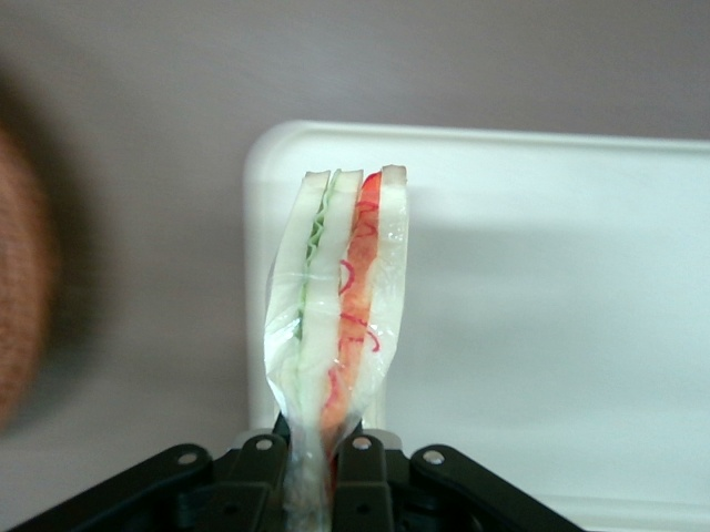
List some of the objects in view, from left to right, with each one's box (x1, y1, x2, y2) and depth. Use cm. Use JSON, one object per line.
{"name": "brown woven basket", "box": [0, 130, 53, 429], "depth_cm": 21.3}
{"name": "white plastic tray", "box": [245, 122, 710, 532], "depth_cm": 27.7}

